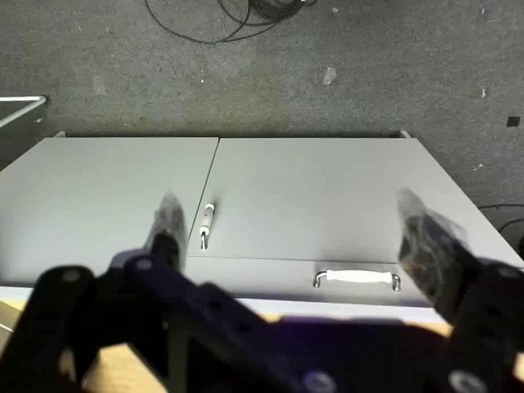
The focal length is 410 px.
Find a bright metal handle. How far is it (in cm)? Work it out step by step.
Pixel: (355, 276)
Edges: (315, 277), (400, 281)
Apparent span = √((400 - 315)² + (281 - 277)²) = 85 px
True span ≈ 13.2 cm
Depth = focal length × true span / apparent span = 410 × 13.2 / 85 = 63.7 cm
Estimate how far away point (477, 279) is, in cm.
11.7
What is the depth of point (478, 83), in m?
1.28
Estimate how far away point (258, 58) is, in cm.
134.4
